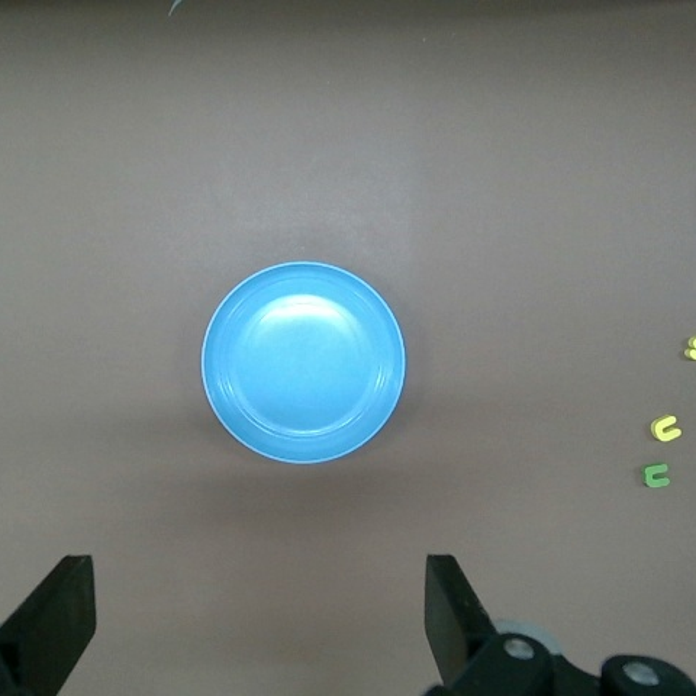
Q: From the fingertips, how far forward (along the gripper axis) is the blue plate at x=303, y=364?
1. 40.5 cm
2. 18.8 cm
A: 1
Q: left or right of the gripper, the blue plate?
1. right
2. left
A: 1
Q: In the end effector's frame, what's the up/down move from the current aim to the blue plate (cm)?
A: 1.7 cm up
